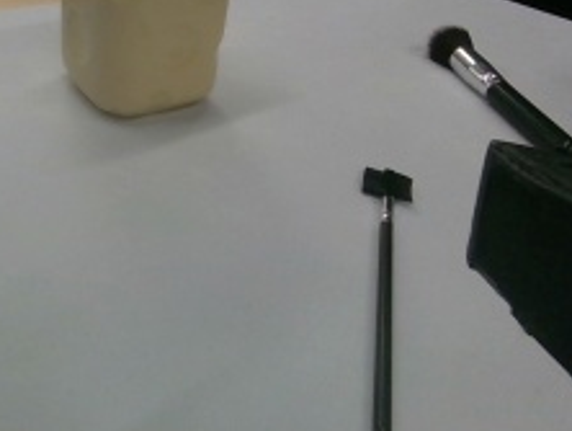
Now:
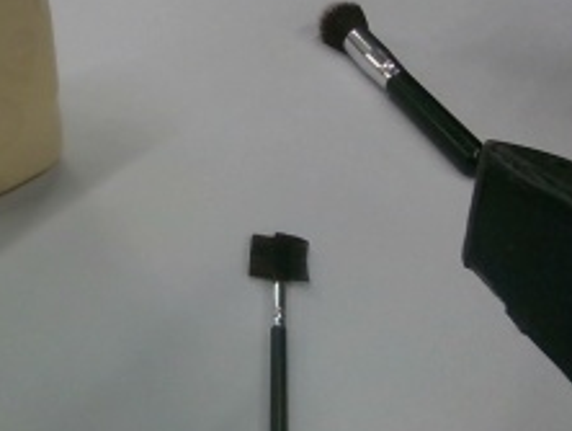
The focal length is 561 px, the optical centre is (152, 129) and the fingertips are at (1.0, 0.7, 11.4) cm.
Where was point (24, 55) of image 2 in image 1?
out of view
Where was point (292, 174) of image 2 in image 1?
[399, 137]
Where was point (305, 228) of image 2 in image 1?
[410, 171]
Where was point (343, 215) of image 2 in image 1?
[443, 170]
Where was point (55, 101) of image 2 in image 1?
[218, 47]
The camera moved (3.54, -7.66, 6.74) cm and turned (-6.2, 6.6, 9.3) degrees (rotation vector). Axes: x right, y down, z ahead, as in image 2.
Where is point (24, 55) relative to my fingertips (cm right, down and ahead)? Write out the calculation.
Same point in image 1: out of view, so can't triangulate
Depth ~ 23.3 cm
Right of the camera = (x - centre x) * depth / focal length = (24 - 152) * 23.3 / 561 = -5.3 cm
Down from the camera = (y - centre y) * depth / focal length = (55 - 129) * 23.3 / 561 = -3.1 cm
From the fingertips = (right, down, depth) - fingertips = (-5.3, -3.1, 23.3) - (1.0, 0.7, 11.4) = (-6.3, -3.8, 11.9) cm
Is that point where the fingertips would close? no
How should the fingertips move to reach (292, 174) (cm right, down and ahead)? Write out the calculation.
Same point in image 1: (399, 137)
Lens distortion: small
Without the rotation = (399, 137) rotated by (6.2, -6.6, -9.3) degrees = (320, 44)
Shift in y = 44 - 174 = -130 px
Pixels from centre = 44 - 129 = -85 px
Depth = (focal length * move down - pixels from centre * move ahead) / shift = (561 * (-7.66) - (-85) * 6.74) / (-130) = (-4297.26 - (-572.9)) / (-130) = -3724.36 / (-130) = 28.6 cm
Right of the camera = (x - centre x) * depth / focal length = (292 - 152) * 28.6 / 561 = 7.1 cm
Down from the camera = (y - centre y) * depth / focal length = (174 - 129) * 28.6 / 561 = 2.3 cm
From the fingertips = (right, down, depth) - fingertips = (7.1, 2.3, 28.6) - (1.0, 0.7, 11.4) = (6.1, 1.6, 17.2) cm
Is that point where the fingertips would close? no
